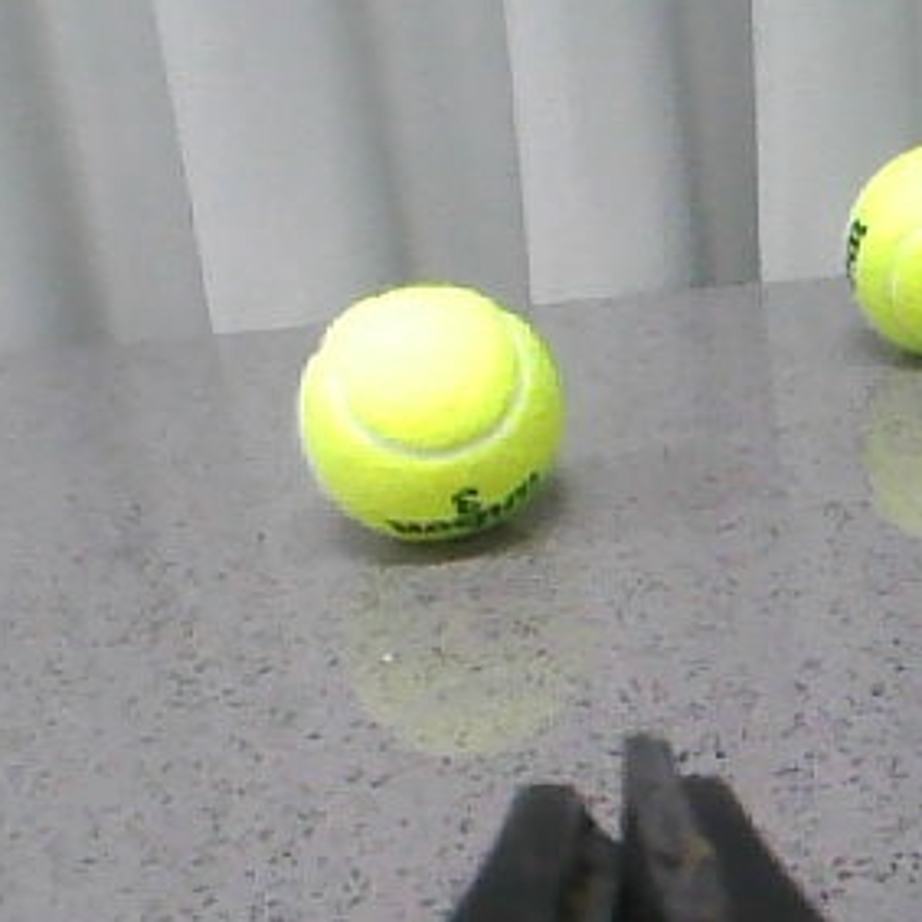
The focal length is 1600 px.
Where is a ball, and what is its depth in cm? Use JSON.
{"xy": [433, 413], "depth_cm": 40.0}
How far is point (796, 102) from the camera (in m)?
0.630
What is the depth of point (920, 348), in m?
0.533
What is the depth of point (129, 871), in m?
0.303
